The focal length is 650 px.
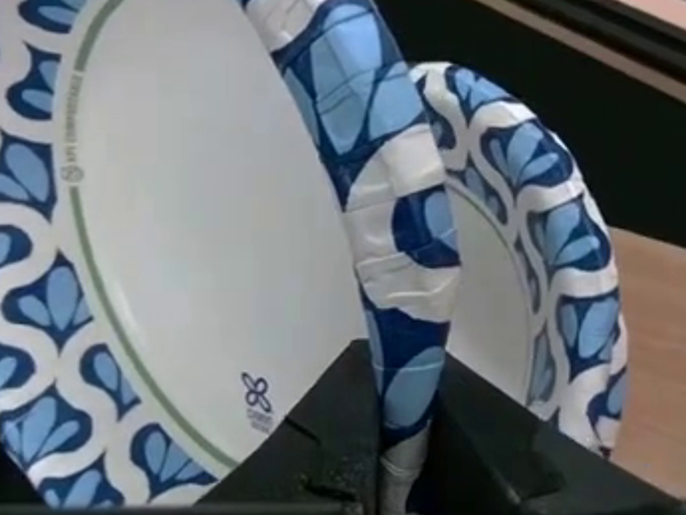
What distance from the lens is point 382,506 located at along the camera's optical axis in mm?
89

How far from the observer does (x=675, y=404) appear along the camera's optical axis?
32.2 centimetres

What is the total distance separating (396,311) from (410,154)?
20mm

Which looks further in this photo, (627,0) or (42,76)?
(627,0)

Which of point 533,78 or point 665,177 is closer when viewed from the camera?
point 665,177

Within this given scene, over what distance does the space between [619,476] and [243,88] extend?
11.5 cm

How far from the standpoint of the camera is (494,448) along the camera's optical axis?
0.069m

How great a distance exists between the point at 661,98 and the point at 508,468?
0.359 meters

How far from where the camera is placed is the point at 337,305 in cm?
14.9

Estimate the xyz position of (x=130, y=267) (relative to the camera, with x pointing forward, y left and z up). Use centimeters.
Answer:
(18.9, 6.2, -0.3)

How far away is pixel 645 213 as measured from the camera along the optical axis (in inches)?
14.03

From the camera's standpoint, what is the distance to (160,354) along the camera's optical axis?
18.9 centimetres

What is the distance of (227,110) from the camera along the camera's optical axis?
154 millimetres

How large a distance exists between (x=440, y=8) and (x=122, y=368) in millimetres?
350

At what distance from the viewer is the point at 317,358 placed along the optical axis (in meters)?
0.157

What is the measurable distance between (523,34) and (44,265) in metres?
0.334

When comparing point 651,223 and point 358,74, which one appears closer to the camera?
point 358,74

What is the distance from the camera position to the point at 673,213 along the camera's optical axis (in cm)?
35.0

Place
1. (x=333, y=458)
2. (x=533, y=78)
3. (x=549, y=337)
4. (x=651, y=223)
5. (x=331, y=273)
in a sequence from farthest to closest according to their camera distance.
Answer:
(x=533, y=78)
(x=651, y=223)
(x=549, y=337)
(x=331, y=273)
(x=333, y=458)

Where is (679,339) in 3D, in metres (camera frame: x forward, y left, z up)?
(0.328, -0.172, -0.042)

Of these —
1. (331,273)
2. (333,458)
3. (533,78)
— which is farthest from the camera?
(533,78)

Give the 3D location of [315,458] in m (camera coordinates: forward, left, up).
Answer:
(0.066, 0.003, -0.021)

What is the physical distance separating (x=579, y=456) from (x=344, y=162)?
43mm
